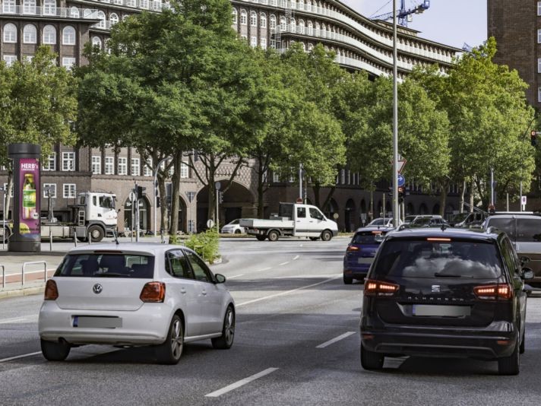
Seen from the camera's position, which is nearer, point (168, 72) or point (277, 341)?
point (277, 341)

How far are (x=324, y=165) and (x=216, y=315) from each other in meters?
59.7

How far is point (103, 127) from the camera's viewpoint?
145ft

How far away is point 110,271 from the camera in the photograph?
10960mm

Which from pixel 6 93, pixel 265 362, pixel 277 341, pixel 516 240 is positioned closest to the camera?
pixel 265 362

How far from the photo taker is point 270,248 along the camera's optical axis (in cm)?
5013

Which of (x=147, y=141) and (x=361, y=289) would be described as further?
(x=147, y=141)

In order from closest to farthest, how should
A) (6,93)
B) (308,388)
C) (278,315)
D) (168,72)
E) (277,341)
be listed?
1. (308,388)
2. (277,341)
3. (278,315)
4. (168,72)
5. (6,93)

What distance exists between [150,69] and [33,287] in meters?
19.6

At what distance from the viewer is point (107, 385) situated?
9380 millimetres

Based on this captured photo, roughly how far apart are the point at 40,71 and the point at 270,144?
1645 centimetres

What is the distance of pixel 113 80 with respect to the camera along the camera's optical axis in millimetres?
41588

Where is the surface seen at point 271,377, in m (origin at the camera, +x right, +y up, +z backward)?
(0.01, -1.75, -10.01)

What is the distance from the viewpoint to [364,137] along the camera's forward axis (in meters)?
77.6

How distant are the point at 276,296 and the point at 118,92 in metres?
21.4

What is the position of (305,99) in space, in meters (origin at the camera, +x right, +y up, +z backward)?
(2.66, 7.98, -76.54)

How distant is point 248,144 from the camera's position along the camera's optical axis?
4367 centimetres

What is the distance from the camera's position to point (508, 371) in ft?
33.3

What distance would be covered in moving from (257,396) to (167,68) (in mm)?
34762

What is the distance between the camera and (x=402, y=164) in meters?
36.9

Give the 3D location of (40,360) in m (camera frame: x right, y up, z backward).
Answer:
(-2.61, -1.78, -11.34)

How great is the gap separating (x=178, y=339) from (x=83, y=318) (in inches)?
42.6

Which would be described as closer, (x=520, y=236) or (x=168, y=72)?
(x=520, y=236)
